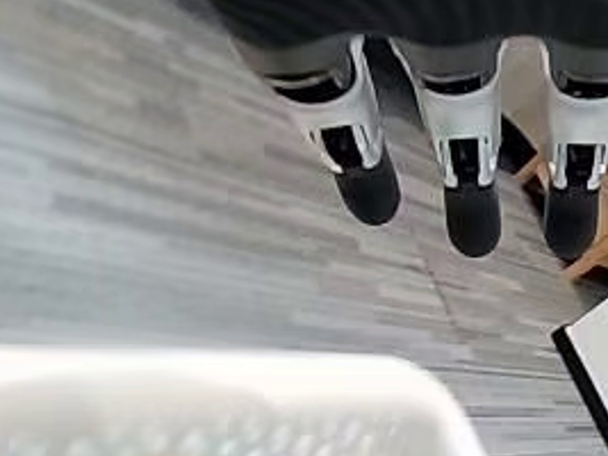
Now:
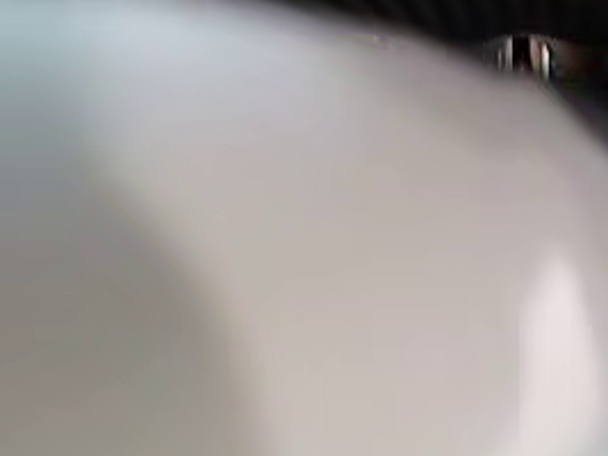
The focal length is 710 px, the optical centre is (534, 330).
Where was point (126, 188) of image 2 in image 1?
out of view
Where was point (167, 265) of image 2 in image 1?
out of view
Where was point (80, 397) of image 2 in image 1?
out of view
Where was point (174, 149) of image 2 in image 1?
out of view
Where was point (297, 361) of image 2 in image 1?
out of view
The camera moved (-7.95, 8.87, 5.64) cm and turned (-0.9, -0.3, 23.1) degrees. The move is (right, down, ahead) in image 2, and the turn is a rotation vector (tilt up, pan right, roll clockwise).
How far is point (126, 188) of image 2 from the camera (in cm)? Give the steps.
In image 1: out of view, so can't triangulate
Depth by eye ≈ 4.8 cm
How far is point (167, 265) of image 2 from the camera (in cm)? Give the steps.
In image 1: out of view, so can't triangulate
Depth by eye ≈ 4.8 cm
